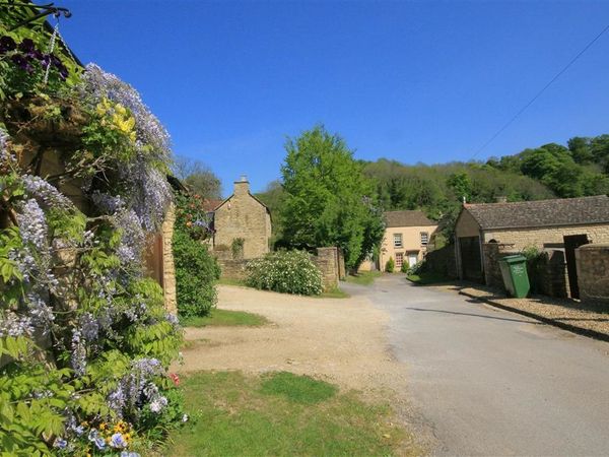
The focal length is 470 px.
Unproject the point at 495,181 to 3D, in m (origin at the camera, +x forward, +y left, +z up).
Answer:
(73.50, -30.21, 7.45)

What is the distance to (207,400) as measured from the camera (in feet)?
18.1

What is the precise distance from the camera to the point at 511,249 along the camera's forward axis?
19.3 meters

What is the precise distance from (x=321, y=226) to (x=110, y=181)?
28041mm

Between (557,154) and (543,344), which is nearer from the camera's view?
(543,344)

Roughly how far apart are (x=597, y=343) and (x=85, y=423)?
911 centimetres

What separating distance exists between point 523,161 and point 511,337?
78441 mm

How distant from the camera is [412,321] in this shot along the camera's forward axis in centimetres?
1315

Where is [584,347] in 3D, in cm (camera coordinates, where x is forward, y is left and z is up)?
(872, -524, -223)

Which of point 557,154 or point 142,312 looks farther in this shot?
point 557,154

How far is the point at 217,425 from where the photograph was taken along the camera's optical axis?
4.80 m

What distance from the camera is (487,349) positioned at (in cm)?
902

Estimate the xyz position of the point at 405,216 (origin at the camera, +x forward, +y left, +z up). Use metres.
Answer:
(58.88, -12.77, 1.48)

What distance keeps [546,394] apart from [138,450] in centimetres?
513

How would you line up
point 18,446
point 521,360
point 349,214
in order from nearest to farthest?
point 18,446 < point 521,360 < point 349,214

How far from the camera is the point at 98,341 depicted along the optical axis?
384 centimetres

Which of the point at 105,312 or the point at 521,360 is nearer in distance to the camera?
the point at 105,312

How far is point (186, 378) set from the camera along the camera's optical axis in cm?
639

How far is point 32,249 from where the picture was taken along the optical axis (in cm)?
278

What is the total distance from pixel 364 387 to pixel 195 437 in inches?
119

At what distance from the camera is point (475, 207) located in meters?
26.8

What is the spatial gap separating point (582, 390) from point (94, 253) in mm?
6288

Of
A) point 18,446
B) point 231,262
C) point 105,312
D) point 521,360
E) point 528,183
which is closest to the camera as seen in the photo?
point 18,446
